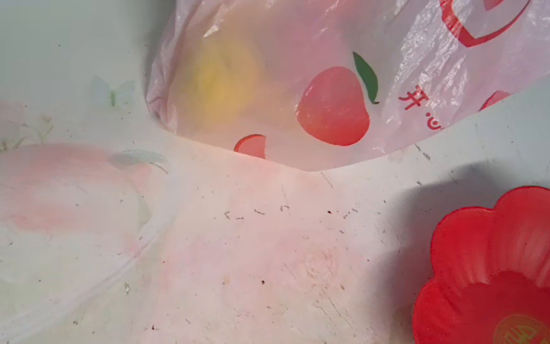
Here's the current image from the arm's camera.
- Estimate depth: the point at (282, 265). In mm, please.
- 387 millimeters.
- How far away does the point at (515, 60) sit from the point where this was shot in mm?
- 307 millimeters.
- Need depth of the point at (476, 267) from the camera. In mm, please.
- 445 millimeters.
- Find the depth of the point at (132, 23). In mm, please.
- 420 millimeters.
